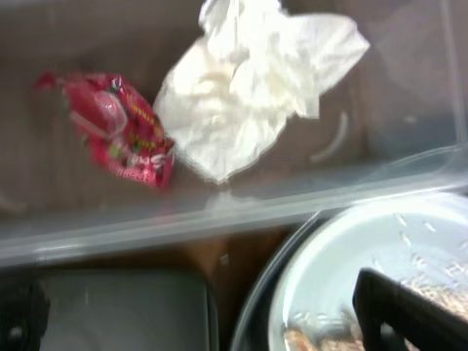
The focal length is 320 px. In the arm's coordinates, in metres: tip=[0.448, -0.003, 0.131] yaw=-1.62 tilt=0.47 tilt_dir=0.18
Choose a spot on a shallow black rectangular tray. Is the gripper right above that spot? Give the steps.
Shallow black rectangular tray: pixel (125, 307)
Spot straight below the gripper: (223, 222)
Gap right in the image ≈ -0.074 m
Gap up in the image ≈ -0.067 m
Image right, in the arm's axes = (cos(yaw), sin(yaw)) = (cos(-1.62), sin(-1.62)) = (-0.049, -0.999)
Image up, in the arm's axes = (-sin(yaw), cos(yaw)) = (0.999, -0.049)
Move = gap right × image right + gap up × image up = -0.074 × (-0.049, -0.999) + (-0.067) × (0.999, -0.049) = (-0.063, 0.077) m
New position = tip + move = (0.448, -0.003) + (-0.063, 0.077) = (0.385, 0.074) m
Distance to move = √((-0.063)² + 0.077²) = 0.099 m
Lined up (within 0.02 m)? 0.099 ≥ 0.02, so no
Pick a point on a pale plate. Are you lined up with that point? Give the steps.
Pale plate: pixel (378, 254)
Spot straight below the gripper: (223, 222)
Gap right in the image ≈ 0.106 m
Gap up in the image ≈ -0.019 m
Image right, in the arm's axes = (cos(yaw), sin(yaw)) = (cos(-1.62), sin(-1.62)) = (-0.049, -0.999)
Image up, in the arm's axes = (-sin(yaw), cos(yaw)) = (0.999, -0.049)
Move = gap right × image right + gap up × image up = 0.106 × (-0.049, -0.999) + (-0.019) × (0.999, -0.049) = (-0.024, -0.105) m
New position = tip + move = (0.448, -0.003) + (-0.024, -0.105) = (0.424, -0.108) m
Distance to move = √((-0.024)² + (-0.105)²) = 0.108 m
Lined up (within 0.02 m)? 0.108 ≥ 0.02, so no
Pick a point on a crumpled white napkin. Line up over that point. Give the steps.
Crumpled white napkin: pixel (256, 83)
Spot straight below the gripper: (223, 222)
Gap right in the image ≈ 0.023 m
Gap up in the image ≈ 0.091 m
Image right, in the arm's axes = (cos(yaw), sin(yaw)) = (cos(-1.62), sin(-1.62)) = (-0.049, -0.999)
Image up, in the arm's axes = (-sin(yaw), cos(yaw)) = (0.999, -0.049)
Move = gap right × image right + gap up × image up = 0.023 × (-0.049, -0.999) + 0.091 × (0.999, -0.049) = (0.090, -0.027) m
New position = tip + move = (0.448, -0.003) + (0.090, -0.027) = (0.538, -0.030) m
Distance to move = √(0.090² + (-0.027)²) = 0.094 m
Already lined up (within 0.02 m)? 0.094 ≥ 0.02, so no
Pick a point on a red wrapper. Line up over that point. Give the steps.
Red wrapper: pixel (120, 127)
Spot straight below the gripper: (223, 222)
Gap right in the image ≈ -0.069 m
Gap up in the image ≈ 0.067 m
Image right, in the arm's axes = (cos(yaw), sin(yaw)) = (cos(-1.62), sin(-1.62)) = (-0.049, -0.999)
Image up, in the arm's axes = (-sin(yaw), cos(yaw)) = (0.999, -0.049)
Move = gap right × image right + gap up × image up = -0.069 × (-0.049, -0.999) + 0.067 × (0.999, -0.049) = (0.070, 0.066) m
New position = tip + move = (0.448, -0.003) + (0.070, 0.066) = (0.518, 0.063) m
Distance to move = √(0.070² + 0.066²) = 0.096 m
Already lined up (within 0.02 m)? 0.096 ≥ 0.02, so no
